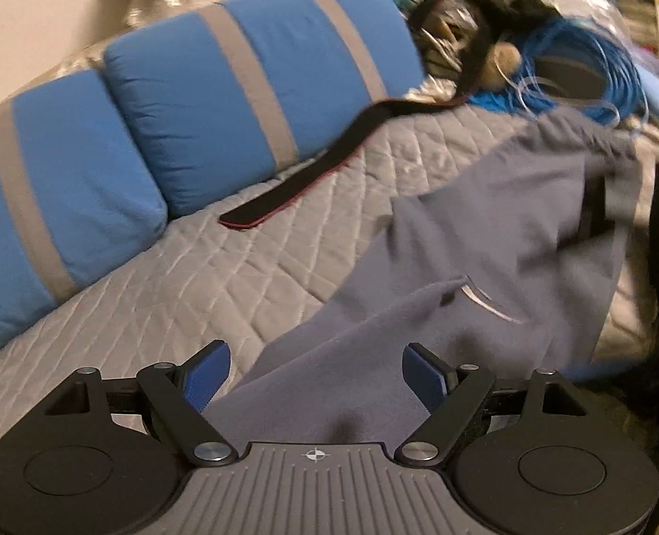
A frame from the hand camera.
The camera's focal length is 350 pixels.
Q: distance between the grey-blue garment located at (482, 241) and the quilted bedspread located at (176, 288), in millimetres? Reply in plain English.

The distance of the grey-blue garment located at (482, 241) from the quilted bedspread located at (176, 288) is about 313 mm.

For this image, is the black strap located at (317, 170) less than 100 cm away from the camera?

yep

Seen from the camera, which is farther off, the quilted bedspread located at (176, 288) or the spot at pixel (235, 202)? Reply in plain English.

Comparing the spot at pixel (235, 202) and the quilted bedspread located at (176, 288), the more distant object is the spot at pixel (235, 202).

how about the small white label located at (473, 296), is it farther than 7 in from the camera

yep

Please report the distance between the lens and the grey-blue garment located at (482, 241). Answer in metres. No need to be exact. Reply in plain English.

From where the picture was taken, the grey-blue garment located at (482, 241) is about 0.30 m away.

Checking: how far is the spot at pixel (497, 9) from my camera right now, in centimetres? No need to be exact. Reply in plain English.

Seen from the camera, the spot at pixel (497, 9) lies at a depth of 55 cm.

